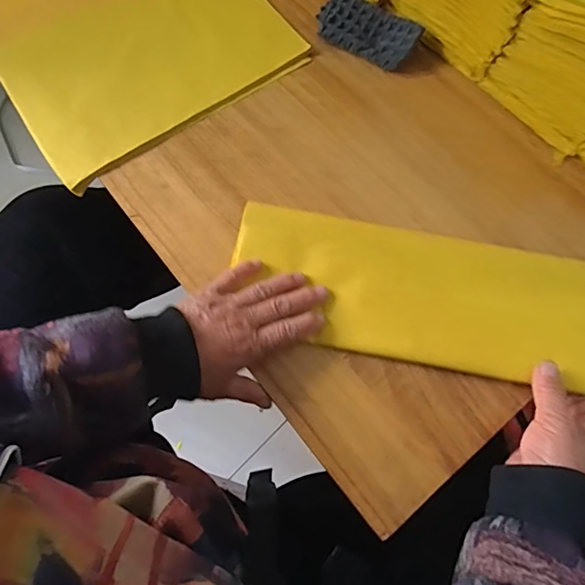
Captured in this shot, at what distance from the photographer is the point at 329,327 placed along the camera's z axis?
42.0 centimetres

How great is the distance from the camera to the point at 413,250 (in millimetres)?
439

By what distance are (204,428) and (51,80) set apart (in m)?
0.588

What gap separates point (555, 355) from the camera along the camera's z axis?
0.406 meters

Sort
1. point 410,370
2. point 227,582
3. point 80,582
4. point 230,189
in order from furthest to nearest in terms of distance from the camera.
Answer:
point 230,189 → point 410,370 → point 227,582 → point 80,582

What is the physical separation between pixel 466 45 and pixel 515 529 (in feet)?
1.422

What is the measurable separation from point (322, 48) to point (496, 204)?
24.7 centimetres

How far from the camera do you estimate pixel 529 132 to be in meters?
0.493

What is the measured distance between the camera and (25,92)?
1.566 ft

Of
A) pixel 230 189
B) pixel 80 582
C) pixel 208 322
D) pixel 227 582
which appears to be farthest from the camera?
pixel 230 189

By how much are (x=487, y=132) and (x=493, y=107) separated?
0.032 m

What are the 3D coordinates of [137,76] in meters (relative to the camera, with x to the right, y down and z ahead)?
(-0.166, -0.231, 0.485)

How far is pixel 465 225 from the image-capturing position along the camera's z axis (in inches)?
18.40

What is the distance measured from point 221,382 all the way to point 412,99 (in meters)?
0.351

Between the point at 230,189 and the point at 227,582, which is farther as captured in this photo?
the point at 230,189

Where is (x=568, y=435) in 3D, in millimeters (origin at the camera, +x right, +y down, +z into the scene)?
(192, 100, 353)

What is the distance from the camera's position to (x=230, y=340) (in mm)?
370

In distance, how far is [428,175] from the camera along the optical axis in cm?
47.8

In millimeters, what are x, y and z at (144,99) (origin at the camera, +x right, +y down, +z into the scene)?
(-155, -201, 476)

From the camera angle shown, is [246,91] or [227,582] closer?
[227,582]

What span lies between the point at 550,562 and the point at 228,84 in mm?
478

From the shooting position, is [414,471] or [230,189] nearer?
[414,471]

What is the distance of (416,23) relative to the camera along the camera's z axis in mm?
500
